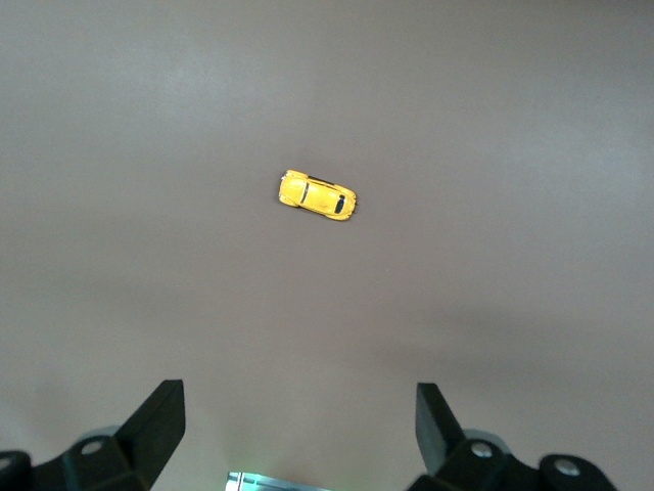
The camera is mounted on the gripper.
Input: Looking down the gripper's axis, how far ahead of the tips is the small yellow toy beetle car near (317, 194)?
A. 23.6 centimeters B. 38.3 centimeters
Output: B. 38.3 centimeters
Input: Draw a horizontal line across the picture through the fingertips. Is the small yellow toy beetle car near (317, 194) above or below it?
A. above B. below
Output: A. above
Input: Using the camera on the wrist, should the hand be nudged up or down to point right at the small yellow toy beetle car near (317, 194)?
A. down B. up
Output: B. up
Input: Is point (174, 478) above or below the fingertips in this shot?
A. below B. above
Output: A. below
